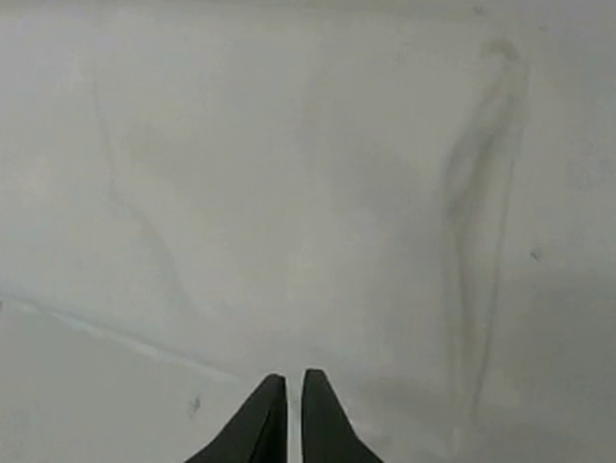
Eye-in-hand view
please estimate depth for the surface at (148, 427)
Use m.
The depth is 0.270 metres.
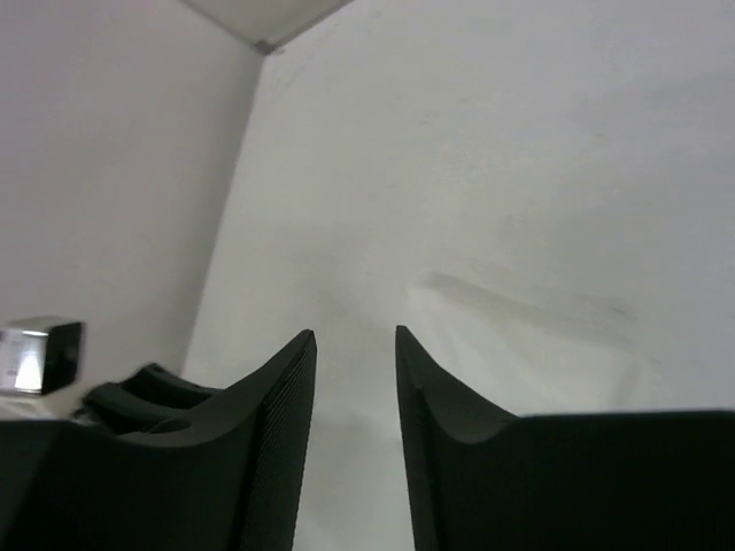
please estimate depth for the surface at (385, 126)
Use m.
The depth is 0.464 metres.
